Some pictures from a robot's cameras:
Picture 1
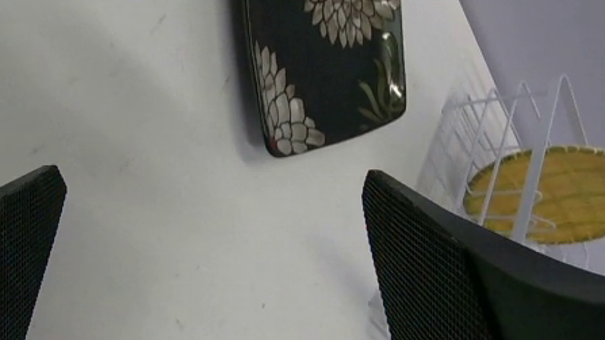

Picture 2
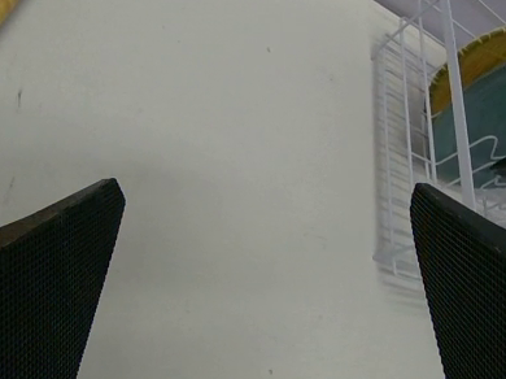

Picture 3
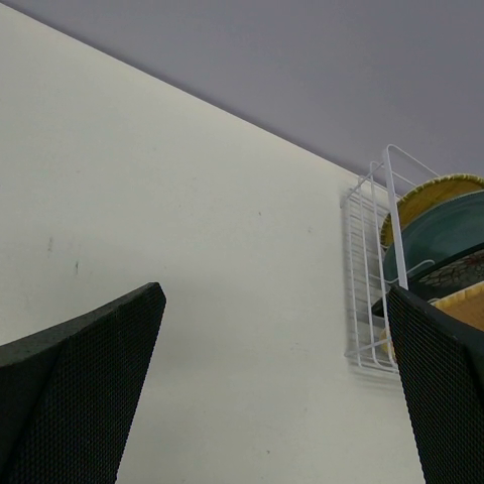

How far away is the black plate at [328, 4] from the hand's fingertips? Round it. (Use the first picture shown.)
30 cm.

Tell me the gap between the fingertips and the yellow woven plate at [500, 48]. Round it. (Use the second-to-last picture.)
44 cm.

